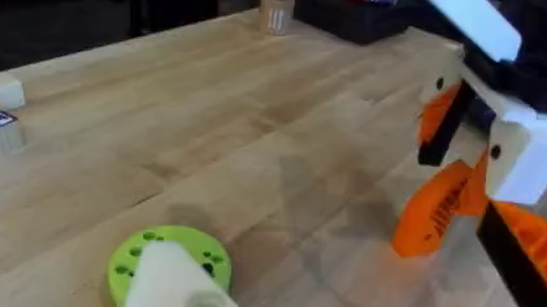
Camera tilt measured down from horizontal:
33 degrees
